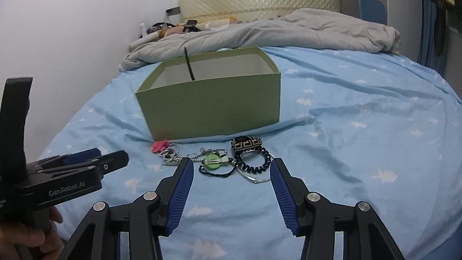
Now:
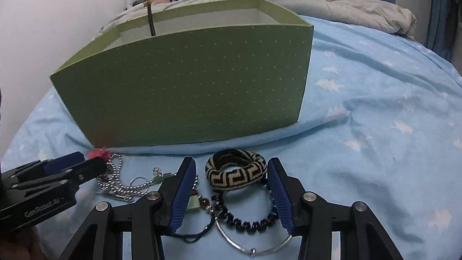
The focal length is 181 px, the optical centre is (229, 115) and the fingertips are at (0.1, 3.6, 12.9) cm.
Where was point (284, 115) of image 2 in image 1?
[269, 118]
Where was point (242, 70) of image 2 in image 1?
[246, 97]
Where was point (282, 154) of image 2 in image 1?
[270, 139]
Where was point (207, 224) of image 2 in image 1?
[232, 169]
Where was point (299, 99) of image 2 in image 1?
[277, 109]
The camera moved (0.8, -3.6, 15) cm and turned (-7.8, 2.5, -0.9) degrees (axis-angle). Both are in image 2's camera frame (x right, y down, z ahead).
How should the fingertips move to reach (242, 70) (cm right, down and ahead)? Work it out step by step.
In image 1: (246, 97)
Lens distortion: small
Without the rotation = (246, 97) rotated by (7.8, -2.5, 0.9) degrees = (239, 72)
Disparity in x = 239 - 242 = -3 px, too small to triangulate
Depth by eye ≈ 12.8 cm
Right of the camera = (x - centre x) · depth / focal length = (242 - 229) · 12.8 / 181 = 0.9 cm
Down from the camera = (y - centre y) · depth / focal length = (70 - 115) · 12.8 / 181 = -3.2 cm
Offset = (right, down, depth) - fingertips = (0.9, -3.2, 12.8) - (0.1, 3.6, 12.9) = (0.8, -6.8, -0.1) cm
If I closed now, would that point be between the fingertips? no
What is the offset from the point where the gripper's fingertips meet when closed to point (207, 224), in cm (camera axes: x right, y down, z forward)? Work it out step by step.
In image 1: (232, 169)
Lens distortion: too large to triangulate
Depth by eye ≈ 11.5 cm
Right of the camera ≈ -1.6 cm
Down from the camera ≈ 8.1 cm
Offset = (right, down, depth) - fingertips = (-1.6, 8.1, 11.5) - (0.1, 3.6, 12.9) = (-1.7, 4.5, -1.4) cm
If I closed now, would that point be between the fingertips? no
